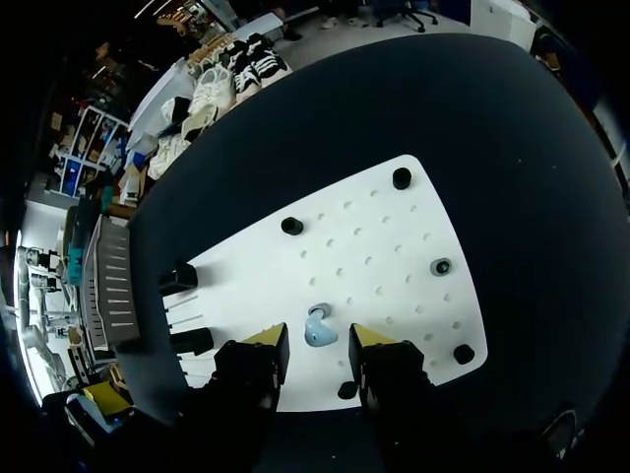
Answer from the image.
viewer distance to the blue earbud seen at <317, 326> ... 10 centimetres
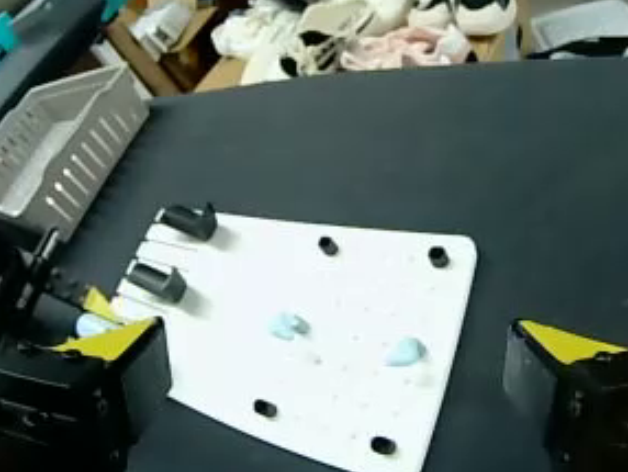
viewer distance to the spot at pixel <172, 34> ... 171 centimetres
